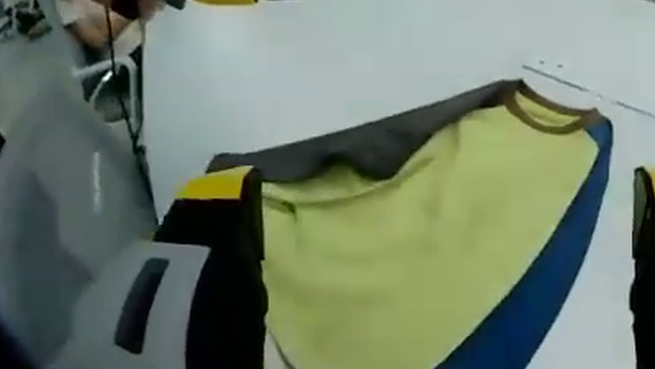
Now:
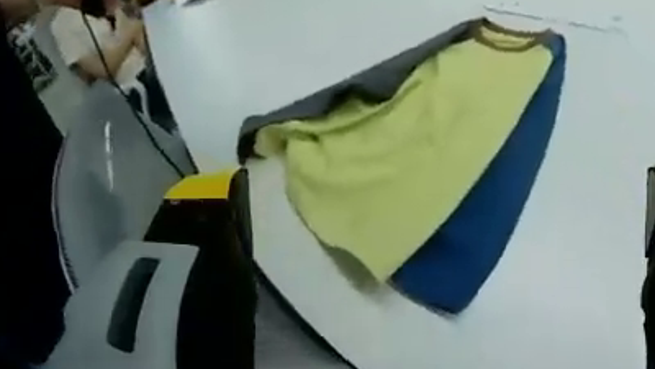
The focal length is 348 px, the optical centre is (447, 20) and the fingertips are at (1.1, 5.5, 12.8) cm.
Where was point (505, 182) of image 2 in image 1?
[521, 324]
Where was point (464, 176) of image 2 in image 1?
[470, 309]
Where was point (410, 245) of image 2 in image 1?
out of view
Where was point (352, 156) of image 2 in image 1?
[332, 249]
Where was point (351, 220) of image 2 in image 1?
[316, 339]
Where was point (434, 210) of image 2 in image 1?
[425, 352]
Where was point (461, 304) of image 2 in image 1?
out of view
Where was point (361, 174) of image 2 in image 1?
[338, 277]
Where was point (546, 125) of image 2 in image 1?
[580, 243]
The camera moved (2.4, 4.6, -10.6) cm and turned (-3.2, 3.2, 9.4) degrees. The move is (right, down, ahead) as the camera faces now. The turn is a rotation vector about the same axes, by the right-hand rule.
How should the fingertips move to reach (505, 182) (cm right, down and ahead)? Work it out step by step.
Match in image 1: (521, 324)
Lens distortion: too large to triangulate
Depth by eye: about 29.3 cm
Right of the camera: about 5.4 cm
Down from the camera: about 15.0 cm
Offset = (right, down, depth) - fingertips = (5.4, 15.0, 29.3) - (1.1, 5.5, 12.8) = (4.3, 9.5, 16.5) cm
Between the fingers? no
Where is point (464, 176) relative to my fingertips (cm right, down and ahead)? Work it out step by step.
Match in image 1: (470, 309)
Lens distortion: too large to triangulate
Depth by eye: about 30.6 cm
Right of the camera: about 1.6 cm
Down from the camera: about 14.7 cm
Offset = (right, down, depth) - fingertips = (1.6, 14.7, 30.6) - (1.1, 5.5, 12.8) = (0.5, 9.2, 17.8) cm
Between the fingers? no
